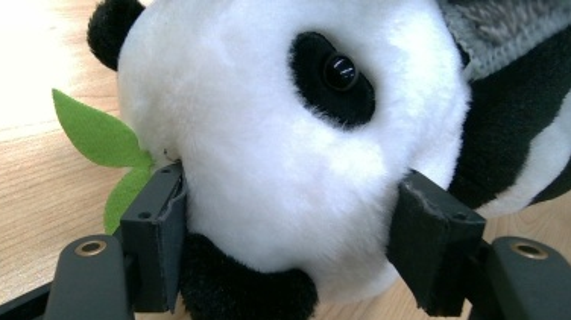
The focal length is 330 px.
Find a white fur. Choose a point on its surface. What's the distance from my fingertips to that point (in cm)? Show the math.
Where the fingertips would meet: pixel (280, 187), depth ≈ 11.2 cm
White fur: pixel (293, 178), depth ≈ 7.2 cm
Forward = object depth − fingertip depth = 7.2 − 11.2 = -4.0 cm
Right of the fingertips ≈ 0.0 cm
Down from the fingertips ≈ -0.3 cm
Straight-line distance = √(forward² + right² + down²) = √((-4.0)² + 0.0² + (-0.3)²) = 4.0 cm
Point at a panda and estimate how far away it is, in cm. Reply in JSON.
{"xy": [306, 97], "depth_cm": 7.3}
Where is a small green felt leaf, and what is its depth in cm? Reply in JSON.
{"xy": [102, 137], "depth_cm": 10.6}
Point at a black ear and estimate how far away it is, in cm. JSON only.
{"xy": [251, 307], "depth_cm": 7.2}
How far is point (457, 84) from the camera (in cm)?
8.7
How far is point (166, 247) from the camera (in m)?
0.068
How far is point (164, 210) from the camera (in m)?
0.071
